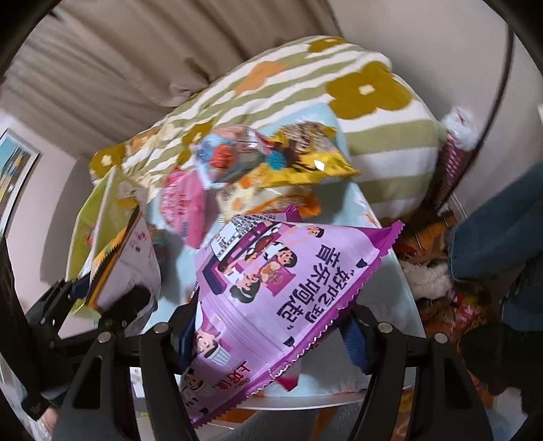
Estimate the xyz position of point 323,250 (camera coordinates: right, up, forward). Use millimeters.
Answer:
(21, -8, 84)

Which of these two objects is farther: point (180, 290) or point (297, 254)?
point (180, 290)

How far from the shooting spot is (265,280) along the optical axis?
0.267ft

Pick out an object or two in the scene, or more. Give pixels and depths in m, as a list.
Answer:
- purple bag (272, 288): 0.079 m

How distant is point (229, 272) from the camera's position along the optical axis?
0.09 meters

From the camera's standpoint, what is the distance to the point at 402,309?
133 mm

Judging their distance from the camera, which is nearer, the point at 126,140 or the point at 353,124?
the point at 353,124

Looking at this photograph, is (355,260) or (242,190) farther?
(242,190)

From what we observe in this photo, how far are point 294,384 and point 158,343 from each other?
4.99 inches

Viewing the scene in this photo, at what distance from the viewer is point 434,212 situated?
73.3 centimetres

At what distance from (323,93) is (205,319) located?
712mm

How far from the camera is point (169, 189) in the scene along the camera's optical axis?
27.1 cm

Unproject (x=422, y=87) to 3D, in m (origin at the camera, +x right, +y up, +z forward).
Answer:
(0.604, 0.577, 0.510)

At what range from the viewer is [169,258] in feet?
1.09

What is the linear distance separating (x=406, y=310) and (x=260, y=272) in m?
0.13

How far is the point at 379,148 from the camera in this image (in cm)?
43.7

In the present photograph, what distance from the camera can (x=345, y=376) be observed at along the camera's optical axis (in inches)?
5.73

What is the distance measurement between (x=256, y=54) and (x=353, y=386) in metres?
1.57
